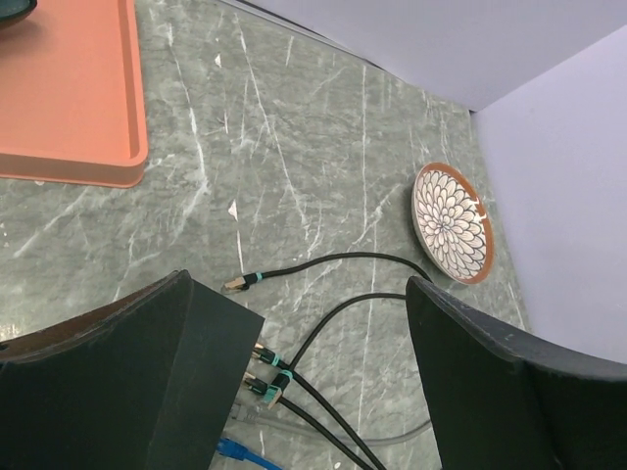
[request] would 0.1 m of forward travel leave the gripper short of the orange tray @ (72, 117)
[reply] Yep
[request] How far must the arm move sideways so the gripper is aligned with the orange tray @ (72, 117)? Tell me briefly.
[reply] Approximately 0.210 m to the left.
